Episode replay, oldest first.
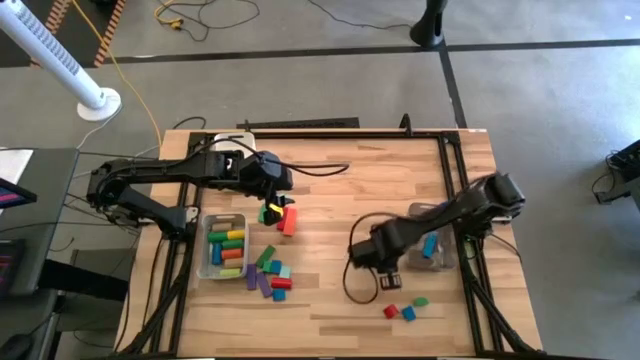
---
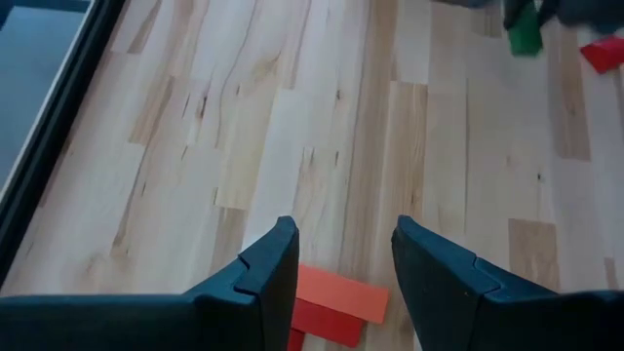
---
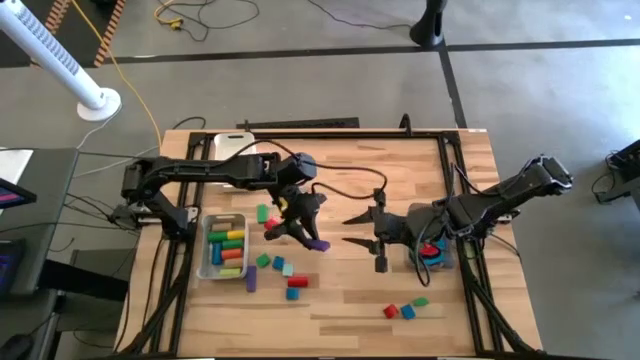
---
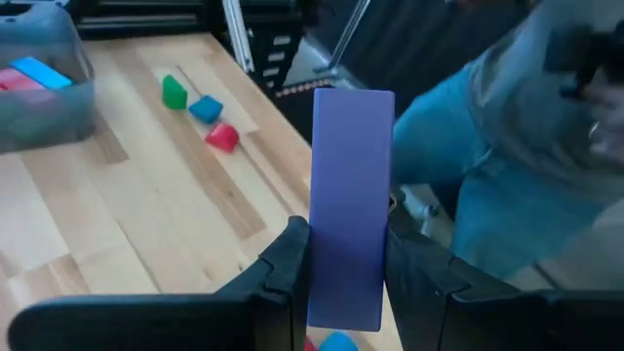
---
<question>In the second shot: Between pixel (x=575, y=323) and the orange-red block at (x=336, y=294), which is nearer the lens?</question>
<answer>Pixel (x=575, y=323) sits closer.</answer>
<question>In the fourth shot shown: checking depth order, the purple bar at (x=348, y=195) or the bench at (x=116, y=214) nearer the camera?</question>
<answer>The purple bar sits closer.</answer>
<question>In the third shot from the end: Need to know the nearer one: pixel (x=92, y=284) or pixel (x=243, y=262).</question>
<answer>Pixel (x=243, y=262) is nearer.</answer>
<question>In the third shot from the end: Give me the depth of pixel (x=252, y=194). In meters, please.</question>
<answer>Depth: 0.330 meters.</answer>
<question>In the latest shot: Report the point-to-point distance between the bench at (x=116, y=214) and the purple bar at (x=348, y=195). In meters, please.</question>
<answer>approx 0.305 meters</answer>
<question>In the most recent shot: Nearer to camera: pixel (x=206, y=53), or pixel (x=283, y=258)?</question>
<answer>Pixel (x=283, y=258) is closest.</answer>
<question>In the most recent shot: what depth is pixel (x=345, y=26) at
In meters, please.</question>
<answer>I'd estimate 2.053 meters.</answer>
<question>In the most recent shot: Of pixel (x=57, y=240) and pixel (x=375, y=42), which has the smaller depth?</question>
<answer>Pixel (x=57, y=240) is closer to the camera.</answer>
